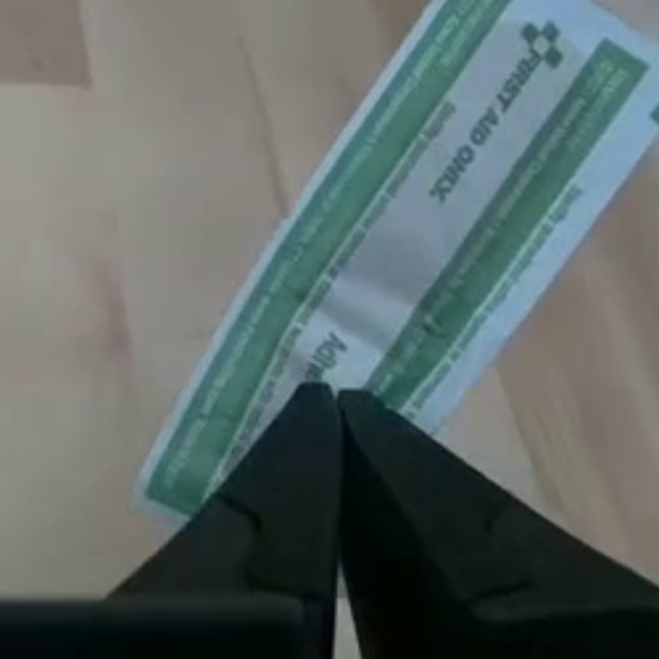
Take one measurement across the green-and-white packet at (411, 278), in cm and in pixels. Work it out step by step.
Physical size ≈ 3.3 cm
Edge pixels: (301, 202), (503, 342)
Apparent size = sqrt((503 - 301)^2 + (342 - 202)^2) = 246 px
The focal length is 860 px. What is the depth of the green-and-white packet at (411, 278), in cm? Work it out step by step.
Depth = focal length * physical size / apparent size = 860 * 3.3 / 246 = 11.5 cm
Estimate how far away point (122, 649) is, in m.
0.035
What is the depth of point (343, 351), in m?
0.117
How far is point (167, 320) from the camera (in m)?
0.186
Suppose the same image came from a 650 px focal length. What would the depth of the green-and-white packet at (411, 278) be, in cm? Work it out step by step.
Depth = focal length * physical size / apparent size = 650 * 3.3 / 246 = 8.7 cm
